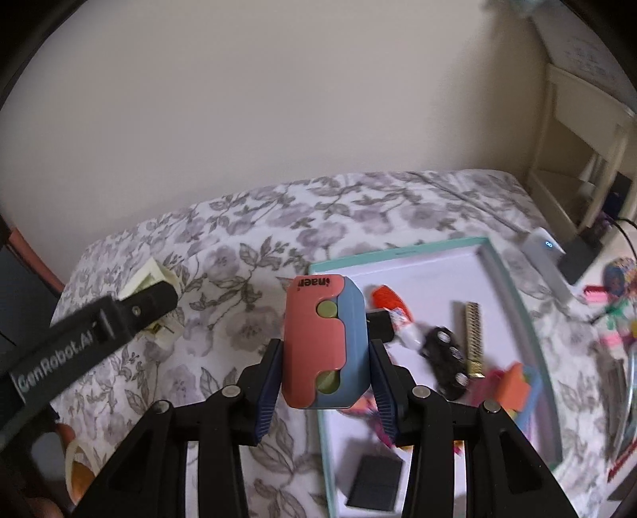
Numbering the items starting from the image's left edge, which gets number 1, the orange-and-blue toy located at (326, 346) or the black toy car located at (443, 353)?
The orange-and-blue toy
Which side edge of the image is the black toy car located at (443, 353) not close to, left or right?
Left
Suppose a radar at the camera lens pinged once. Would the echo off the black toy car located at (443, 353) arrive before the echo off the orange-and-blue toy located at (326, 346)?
No
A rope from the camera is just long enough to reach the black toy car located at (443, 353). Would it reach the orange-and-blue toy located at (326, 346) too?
Yes
